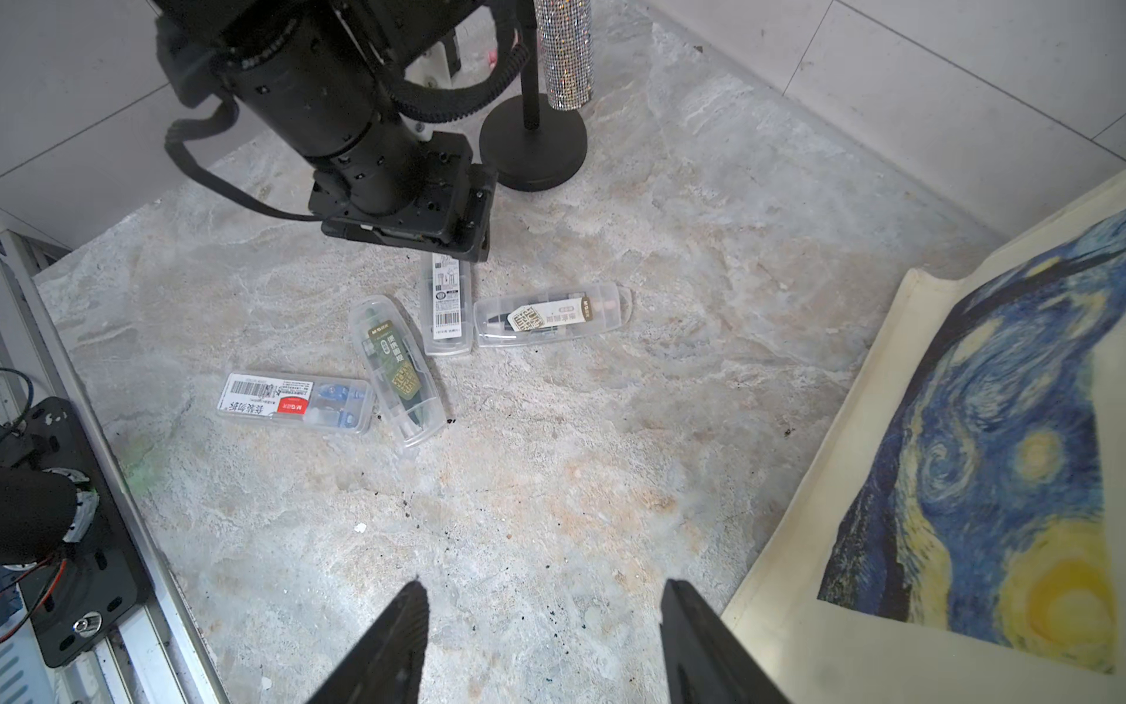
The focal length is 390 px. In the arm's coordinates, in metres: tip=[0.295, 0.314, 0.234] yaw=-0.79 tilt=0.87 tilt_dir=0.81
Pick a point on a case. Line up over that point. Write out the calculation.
Case: pixel (389, 350)
Where the gripper would land: (557, 567)
Gap right in the image ≈ -0.151 m
Gap up in the image ≈ 0.165 m
Image right, in the arm's axes = (cos(yaw), sin(yaw)) = (cos(-0.79), sin(-0.79)) = (0.704, -0.710)
Image up, in the arm's axes = (-sin(yaw), cos(yaw)) = (0.710, 0.704)
Move = gap right × image right + gap up × image up = -0.151 × (0.704, -0.710) + 0.165 × (0.710, 0.704) = (0.011, 0.223) m
Goal = tip + move = (0.295, 0.314) + (0.011, 0.223) = (0.306, 0.537) m
Length of the move = √(0.011² + 0.223²) = 0.223 m
Lined up already (within 0.02 m)? 0.223 ≥ 0.02, so no
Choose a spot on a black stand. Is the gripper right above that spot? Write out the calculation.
Black stand: pixel (533, 138)
Where the gripper would land: (557, 567)
Gap right in the image ≈ -0.022 m
Gap up in the image ≈ 0.384 m
Image right, in the arm's axes = (cos(yaw), sin(yaw)) = (cos(-0.79), sin(-0.79)) = (0.704, -0.710)
Image up, in the arm's axes = (-sin(yaw), cos(yaw)) = (0.710, 0.704)
Move = gap right × image right + gap up × image up = -0.022 × (0.704, -0.710) + 0.384 × (0.710, 0.704) = (0.257, 0.286) m
Goal = tip + move = (0.295, 0.314) + (0.257, 0.286) = (0.552, 0.600) m
Length of the move = √(0.257² + 0.286²) = 0.385 m
Lined up (within 0.02 m)? 0.385 ≥ 0.02, so no
